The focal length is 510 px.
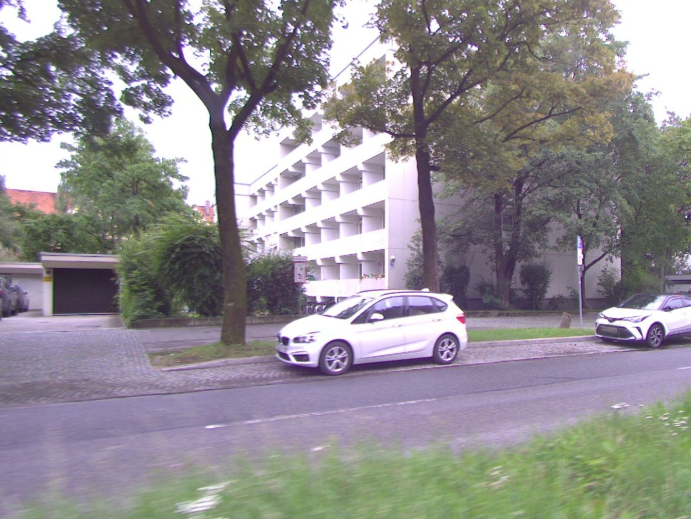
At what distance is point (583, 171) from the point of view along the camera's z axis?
21773 millimetres

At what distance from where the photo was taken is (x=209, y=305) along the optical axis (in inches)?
791

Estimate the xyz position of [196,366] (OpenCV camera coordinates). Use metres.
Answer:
(-2.94, 2.05, 10.42)

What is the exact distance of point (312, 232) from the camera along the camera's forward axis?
40.7m

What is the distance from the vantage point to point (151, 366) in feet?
34.7

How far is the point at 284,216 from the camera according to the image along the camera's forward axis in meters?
44.4

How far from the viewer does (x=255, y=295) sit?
2098 centimetres

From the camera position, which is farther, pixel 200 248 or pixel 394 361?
pixel 200 248

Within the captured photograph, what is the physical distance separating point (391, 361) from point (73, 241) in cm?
4351

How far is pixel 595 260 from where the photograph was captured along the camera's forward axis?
32489 millimetres

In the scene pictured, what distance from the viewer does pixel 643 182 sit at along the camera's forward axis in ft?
84.8

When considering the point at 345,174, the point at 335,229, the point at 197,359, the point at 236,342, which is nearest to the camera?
the point at 197,359

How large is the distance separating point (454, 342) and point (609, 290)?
24253 millimetres

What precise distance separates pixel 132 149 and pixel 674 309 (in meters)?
16.4

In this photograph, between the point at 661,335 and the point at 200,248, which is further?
the point at 200,248

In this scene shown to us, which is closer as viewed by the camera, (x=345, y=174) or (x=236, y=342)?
(x=236, y=342)

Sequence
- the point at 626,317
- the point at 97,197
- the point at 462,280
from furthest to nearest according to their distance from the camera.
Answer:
the point at 97,197
the point at 462,280
the point at 626,317

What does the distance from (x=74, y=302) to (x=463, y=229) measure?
63.8 ft

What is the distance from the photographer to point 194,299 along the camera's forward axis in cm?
1962

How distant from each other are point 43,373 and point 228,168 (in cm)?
580

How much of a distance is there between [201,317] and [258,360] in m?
8.30

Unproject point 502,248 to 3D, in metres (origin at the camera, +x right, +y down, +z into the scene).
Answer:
(8.13, -0.55, 25.54)

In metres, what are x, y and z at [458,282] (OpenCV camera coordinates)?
(6.11, 1.17, 26.79)
